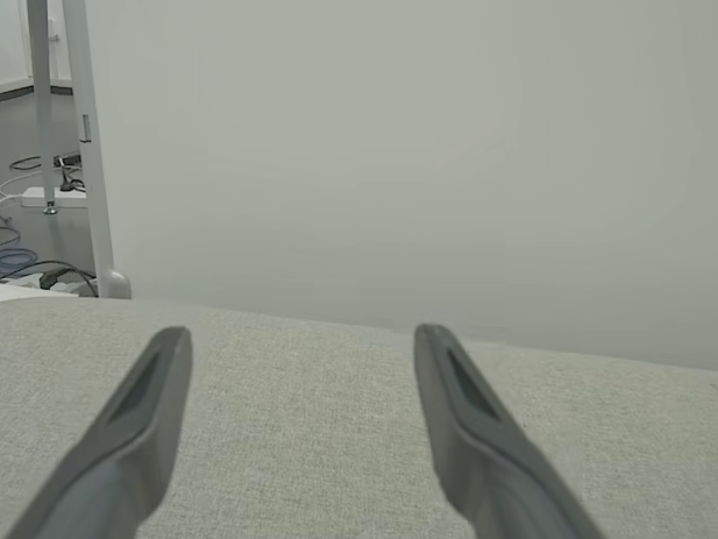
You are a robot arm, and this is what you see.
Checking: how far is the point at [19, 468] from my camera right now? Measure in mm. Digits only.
292

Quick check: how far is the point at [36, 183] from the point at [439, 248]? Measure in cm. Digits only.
168.5

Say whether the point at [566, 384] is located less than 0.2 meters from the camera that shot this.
no

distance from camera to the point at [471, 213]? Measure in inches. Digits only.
26.4

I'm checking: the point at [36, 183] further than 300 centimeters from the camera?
no

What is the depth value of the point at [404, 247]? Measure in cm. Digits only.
70.0

